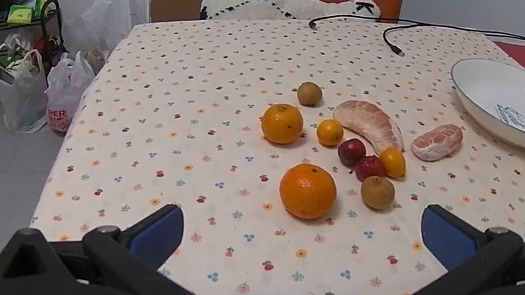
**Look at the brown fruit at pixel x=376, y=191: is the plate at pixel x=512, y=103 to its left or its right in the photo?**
Right.

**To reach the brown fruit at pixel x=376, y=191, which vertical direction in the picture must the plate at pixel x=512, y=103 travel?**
Down.

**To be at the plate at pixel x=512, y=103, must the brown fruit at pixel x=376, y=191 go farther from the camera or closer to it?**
Farther.

